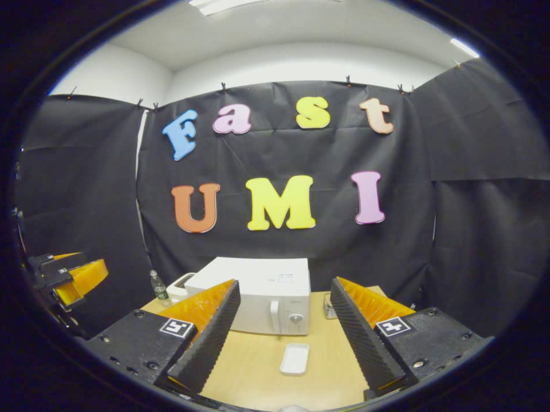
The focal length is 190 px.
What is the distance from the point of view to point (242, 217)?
98.4 centimetres

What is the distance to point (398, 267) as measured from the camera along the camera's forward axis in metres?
0.82

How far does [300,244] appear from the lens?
36.95 inches

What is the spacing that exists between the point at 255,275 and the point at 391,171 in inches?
34.46

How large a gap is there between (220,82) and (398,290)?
199.7cm

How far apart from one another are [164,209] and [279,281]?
857 mm

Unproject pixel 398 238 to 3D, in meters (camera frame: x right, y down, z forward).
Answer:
(0.683, 0.199, 0.828)

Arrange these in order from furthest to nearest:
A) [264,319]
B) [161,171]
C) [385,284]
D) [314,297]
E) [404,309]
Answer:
[161,171]
[385,284]
[314,297]
[264,319]
[404,309]

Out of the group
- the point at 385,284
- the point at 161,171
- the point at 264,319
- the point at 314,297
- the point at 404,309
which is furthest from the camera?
the point at 161,171

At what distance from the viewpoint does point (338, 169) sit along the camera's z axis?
895mm

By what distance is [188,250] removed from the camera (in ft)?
3.32

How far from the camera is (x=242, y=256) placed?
98.8 cm

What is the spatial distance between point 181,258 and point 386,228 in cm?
122.3

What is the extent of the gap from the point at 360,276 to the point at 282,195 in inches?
26.66

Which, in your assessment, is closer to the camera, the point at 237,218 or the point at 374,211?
the point at 374,211

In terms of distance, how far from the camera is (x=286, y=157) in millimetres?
940

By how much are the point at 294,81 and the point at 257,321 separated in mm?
1389

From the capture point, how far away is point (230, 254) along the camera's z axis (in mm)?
996

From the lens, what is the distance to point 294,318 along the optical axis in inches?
18.04

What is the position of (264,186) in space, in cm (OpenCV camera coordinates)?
(-5.7, -11.7, 97.1)

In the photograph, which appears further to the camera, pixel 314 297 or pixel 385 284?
pixel 385 284

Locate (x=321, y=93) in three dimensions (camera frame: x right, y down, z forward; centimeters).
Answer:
(27.4, -77.2, 87.5)

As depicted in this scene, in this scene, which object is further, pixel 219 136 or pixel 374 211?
pixel 219 136
